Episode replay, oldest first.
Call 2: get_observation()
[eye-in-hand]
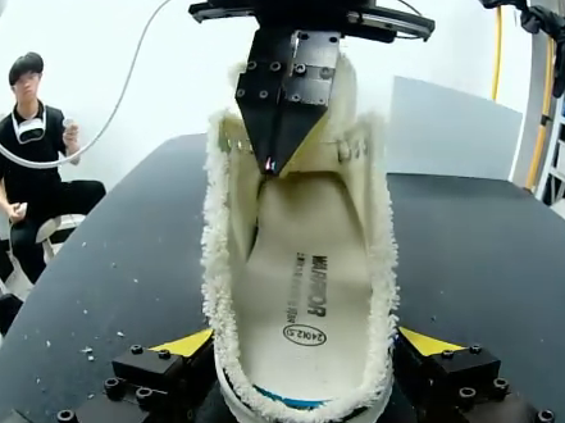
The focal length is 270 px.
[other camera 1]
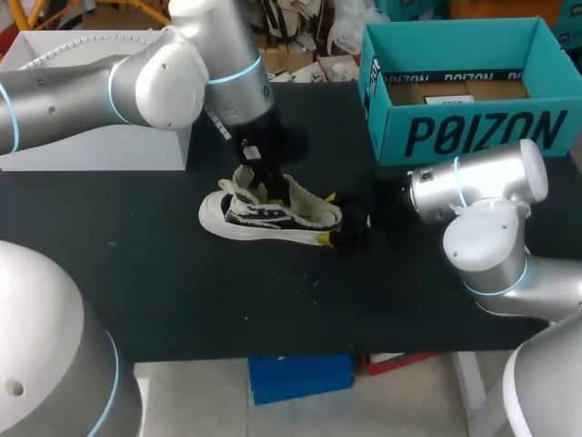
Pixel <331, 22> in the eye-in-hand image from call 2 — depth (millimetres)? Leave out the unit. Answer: 117
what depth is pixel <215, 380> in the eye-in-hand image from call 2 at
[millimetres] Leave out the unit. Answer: 95
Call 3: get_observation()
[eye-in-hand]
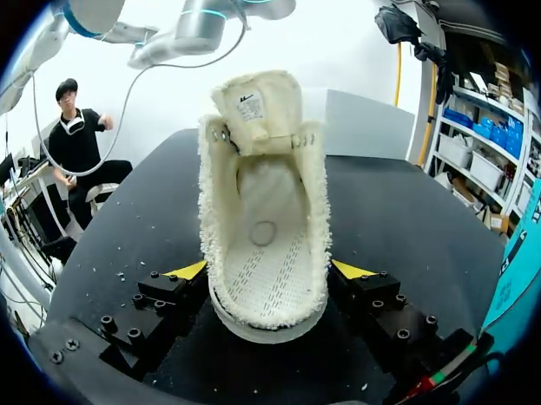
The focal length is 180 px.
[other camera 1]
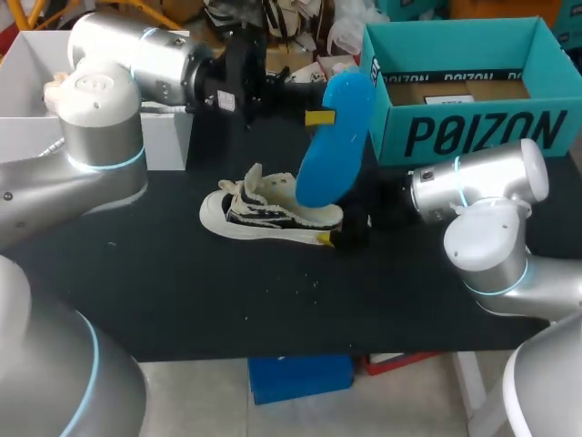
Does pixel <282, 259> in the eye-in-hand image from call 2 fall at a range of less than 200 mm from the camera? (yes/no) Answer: Yes
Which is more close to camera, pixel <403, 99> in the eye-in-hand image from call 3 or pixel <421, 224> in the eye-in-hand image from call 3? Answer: pixel <421, 224> in the eye-in-hand image from call 3
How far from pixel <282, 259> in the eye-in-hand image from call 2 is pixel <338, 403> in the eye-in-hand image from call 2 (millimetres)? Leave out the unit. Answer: 78
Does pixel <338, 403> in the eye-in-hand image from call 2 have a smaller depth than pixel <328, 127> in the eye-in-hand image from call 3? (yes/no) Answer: Yes
